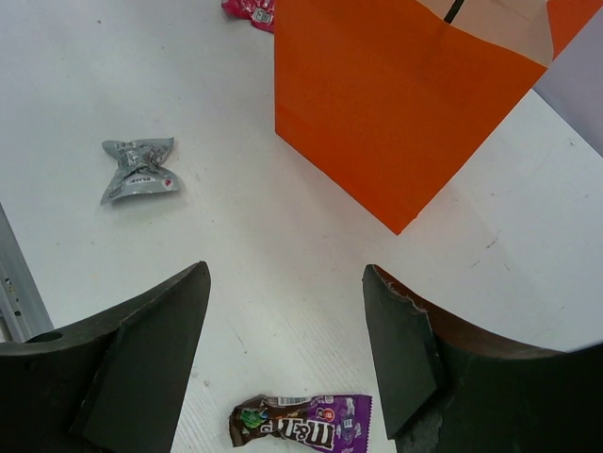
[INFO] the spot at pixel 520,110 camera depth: 526 mm
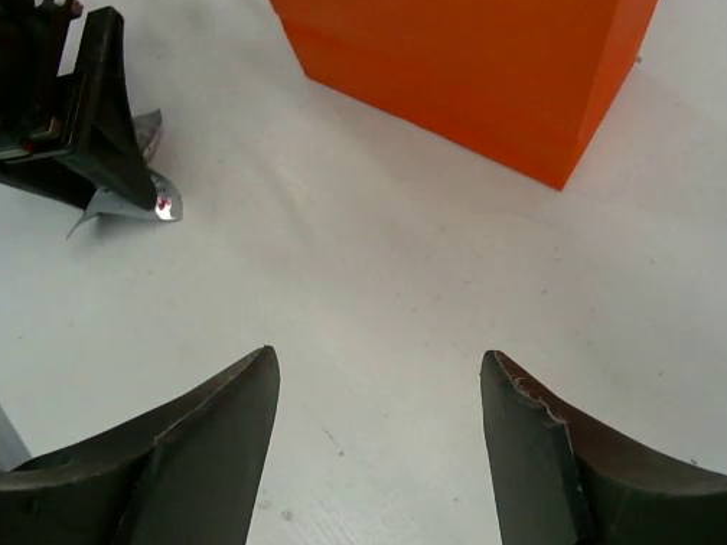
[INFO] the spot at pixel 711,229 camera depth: 335 mm
